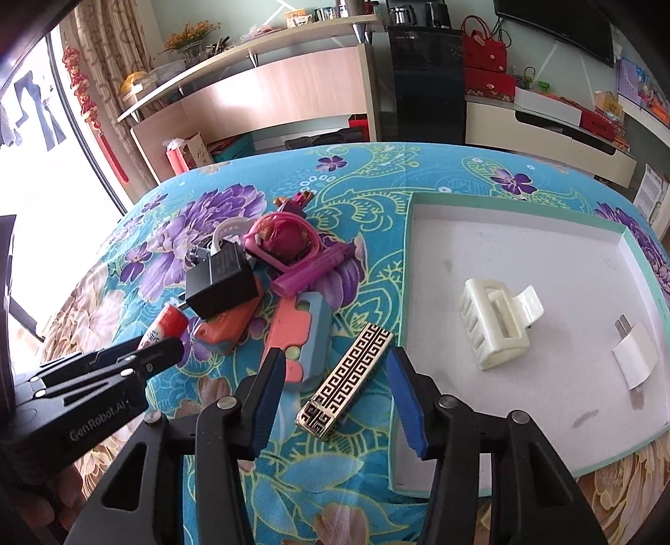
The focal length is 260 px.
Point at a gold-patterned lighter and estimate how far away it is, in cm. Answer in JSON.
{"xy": [319, 415], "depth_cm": 13.3}
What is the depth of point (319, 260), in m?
0.21
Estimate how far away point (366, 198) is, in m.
0.27
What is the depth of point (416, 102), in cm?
89.0
